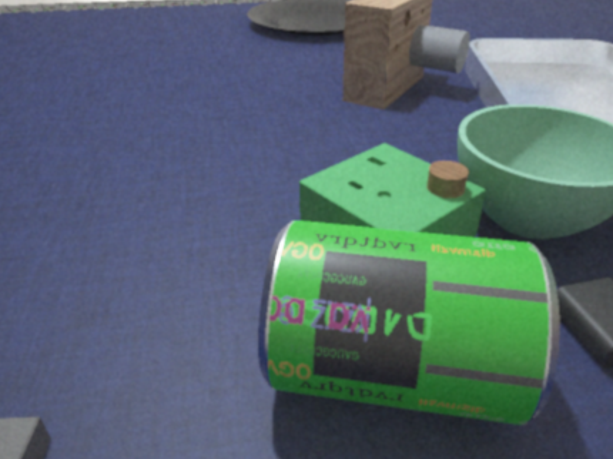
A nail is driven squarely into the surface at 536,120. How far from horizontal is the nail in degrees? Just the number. 7
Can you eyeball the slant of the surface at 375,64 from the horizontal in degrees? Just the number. 90
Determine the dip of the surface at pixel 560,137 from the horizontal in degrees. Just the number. 74
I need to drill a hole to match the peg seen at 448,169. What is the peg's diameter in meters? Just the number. 0.02
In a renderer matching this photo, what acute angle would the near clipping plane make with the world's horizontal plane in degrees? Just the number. 54
